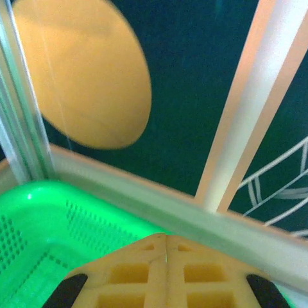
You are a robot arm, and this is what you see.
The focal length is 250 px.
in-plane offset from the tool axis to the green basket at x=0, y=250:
0.199 m to the left, 0.171 m down
